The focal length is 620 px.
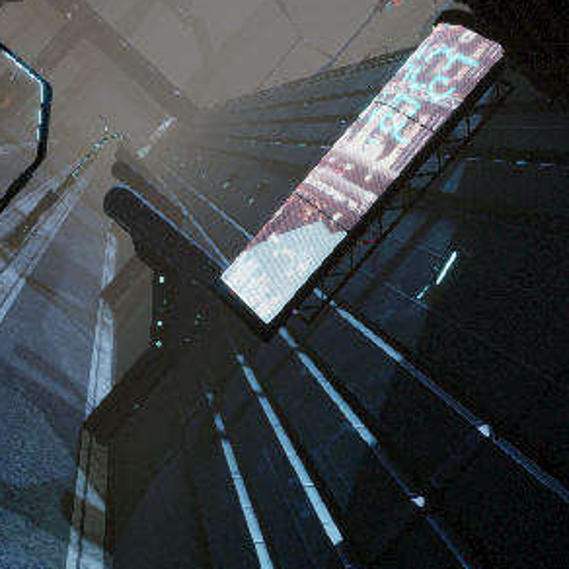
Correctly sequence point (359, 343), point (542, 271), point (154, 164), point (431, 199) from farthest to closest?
point (154, 164) > point (431, 199) > point (359, 343) > point (542, 271)

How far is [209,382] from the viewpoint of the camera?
1243 cm

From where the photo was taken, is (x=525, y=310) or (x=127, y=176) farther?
(x=127, y=176)

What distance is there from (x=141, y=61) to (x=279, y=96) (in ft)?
106

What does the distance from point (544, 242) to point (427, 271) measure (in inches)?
75.4

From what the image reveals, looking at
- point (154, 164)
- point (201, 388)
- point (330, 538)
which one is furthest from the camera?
point (154, 164)

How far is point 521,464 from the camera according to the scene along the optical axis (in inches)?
213

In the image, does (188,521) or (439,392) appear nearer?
(439,392)

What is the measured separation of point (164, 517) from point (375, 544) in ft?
17.3

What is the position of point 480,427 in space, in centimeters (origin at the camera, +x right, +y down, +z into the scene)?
(190, 139, 609)

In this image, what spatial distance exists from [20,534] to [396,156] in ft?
30.9

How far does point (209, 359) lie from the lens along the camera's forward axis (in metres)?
13.0

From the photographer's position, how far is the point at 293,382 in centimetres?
950

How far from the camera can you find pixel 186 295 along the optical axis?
13.9 m

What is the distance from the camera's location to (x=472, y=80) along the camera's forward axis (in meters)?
12.0

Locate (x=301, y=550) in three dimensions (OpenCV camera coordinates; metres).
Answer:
(0.18, 2.92, 6.84)

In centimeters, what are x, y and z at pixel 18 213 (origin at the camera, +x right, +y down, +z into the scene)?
(-1187, -317, 2757)

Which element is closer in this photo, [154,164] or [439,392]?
[439,392]

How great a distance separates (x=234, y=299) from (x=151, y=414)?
476 cm

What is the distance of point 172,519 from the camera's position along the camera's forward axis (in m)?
10.1

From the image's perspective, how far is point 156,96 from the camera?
57555 mm

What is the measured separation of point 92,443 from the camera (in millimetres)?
14031

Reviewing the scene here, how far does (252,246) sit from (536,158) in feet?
28.1
